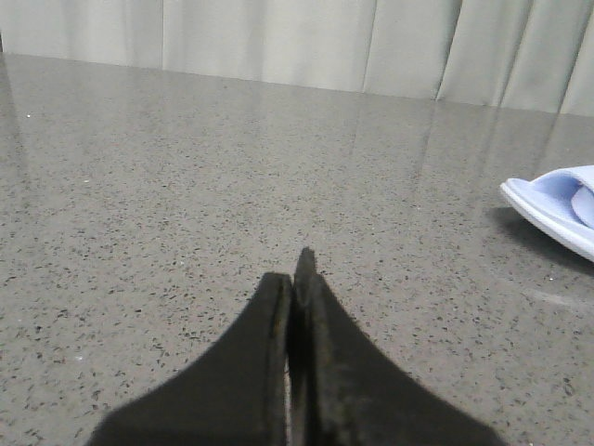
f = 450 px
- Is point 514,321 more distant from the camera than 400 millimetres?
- no
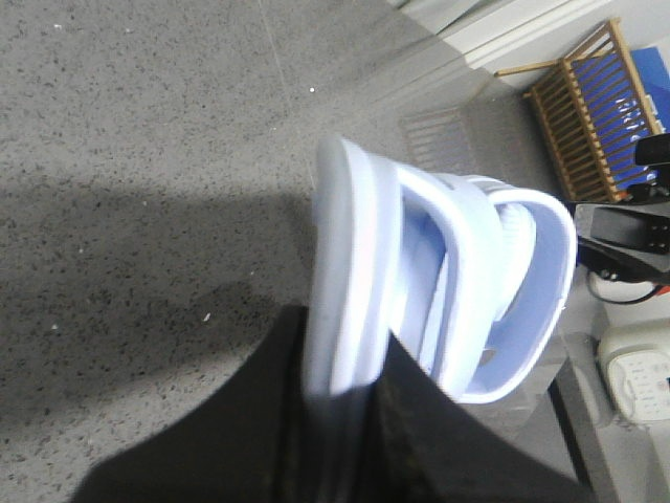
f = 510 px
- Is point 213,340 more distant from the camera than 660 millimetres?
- no
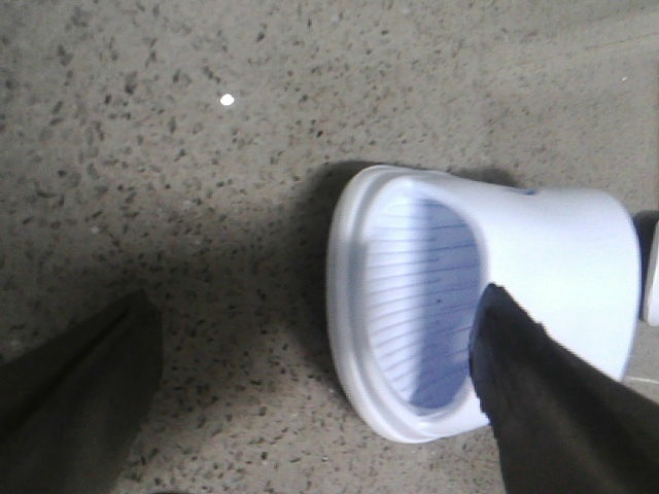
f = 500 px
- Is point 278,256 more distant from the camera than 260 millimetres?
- no
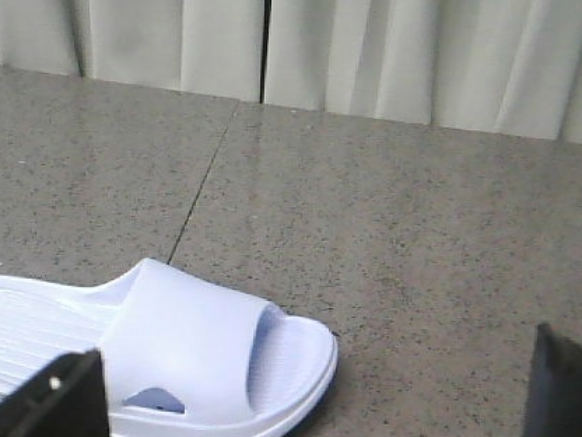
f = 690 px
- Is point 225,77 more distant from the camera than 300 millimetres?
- yes
